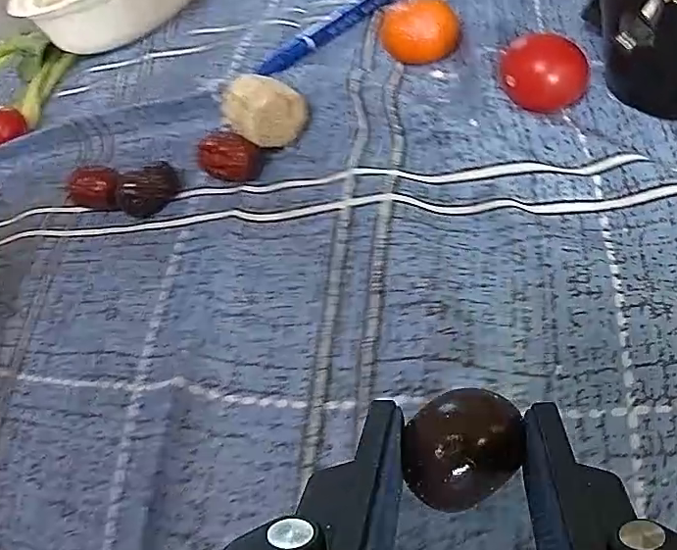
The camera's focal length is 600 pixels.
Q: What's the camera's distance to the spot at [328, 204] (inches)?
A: approximately 8.4 inches
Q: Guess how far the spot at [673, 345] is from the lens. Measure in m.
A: approximately 0.139 meters
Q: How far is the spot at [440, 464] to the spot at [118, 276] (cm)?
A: approximately 16.4 centimeters
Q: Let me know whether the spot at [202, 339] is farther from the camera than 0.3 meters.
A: no
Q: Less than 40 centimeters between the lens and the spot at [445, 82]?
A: yes
